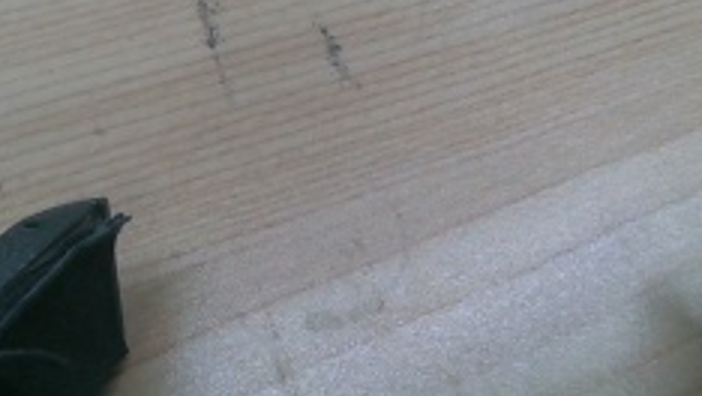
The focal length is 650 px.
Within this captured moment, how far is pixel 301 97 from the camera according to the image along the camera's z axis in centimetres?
11.9

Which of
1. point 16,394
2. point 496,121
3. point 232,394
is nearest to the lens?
point 16,394

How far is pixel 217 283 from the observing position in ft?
0.338

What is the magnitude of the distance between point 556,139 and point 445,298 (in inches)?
1.42

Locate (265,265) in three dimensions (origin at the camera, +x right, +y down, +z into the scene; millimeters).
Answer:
(-14, 11, 104)

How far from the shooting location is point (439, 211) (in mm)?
109

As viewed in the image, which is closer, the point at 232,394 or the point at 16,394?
the point at 16,394

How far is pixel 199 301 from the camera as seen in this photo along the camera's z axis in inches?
4.01

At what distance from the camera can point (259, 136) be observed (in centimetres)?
11.5

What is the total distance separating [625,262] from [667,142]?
0.99 inches

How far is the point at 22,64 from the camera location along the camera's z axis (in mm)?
122

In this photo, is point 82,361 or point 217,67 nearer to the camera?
point 82,361

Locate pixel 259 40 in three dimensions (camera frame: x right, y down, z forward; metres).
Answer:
(-0.018, -0.030, 0.124)

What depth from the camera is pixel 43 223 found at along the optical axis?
0.079m

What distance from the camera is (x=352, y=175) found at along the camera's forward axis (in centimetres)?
11.2

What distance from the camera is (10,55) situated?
12.3cm

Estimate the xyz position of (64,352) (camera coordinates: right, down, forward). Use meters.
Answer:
(-0.032, 0.017, 0.073)

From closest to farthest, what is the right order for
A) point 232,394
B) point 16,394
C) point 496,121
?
point 16,394 < point 232,394 < point 496,121

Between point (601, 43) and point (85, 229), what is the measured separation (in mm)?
98

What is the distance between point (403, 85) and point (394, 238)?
0.100ft

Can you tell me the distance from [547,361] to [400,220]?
31 mm

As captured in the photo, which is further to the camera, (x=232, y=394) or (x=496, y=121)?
(x=496, y=121)

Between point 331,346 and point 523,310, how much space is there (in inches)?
1.19
